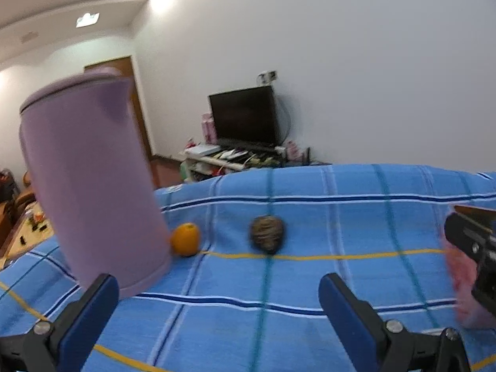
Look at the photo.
If you cropped inward from the left edge of this photo, which would be cut off first, the dark round fruit at (267, 235) or the small orange at (185, 239)?
The small orange

If held right in front of the wrist camera, which would block less of the view, the tall purple container at (91, 189) or the small orange at (185, 239)?
The small orange

To shift a zoomed-in viewing window from the small orange at (185, 239) over to the dark round fruit at (267, 235), would the window move right or left?
Right

With the tall purple container at (91, 189) in the right hand and the small orange at (185, 239) in the left, each pinched across its width, which hand has the smaller gap between its fingers, left arm or right arm?
Left arm

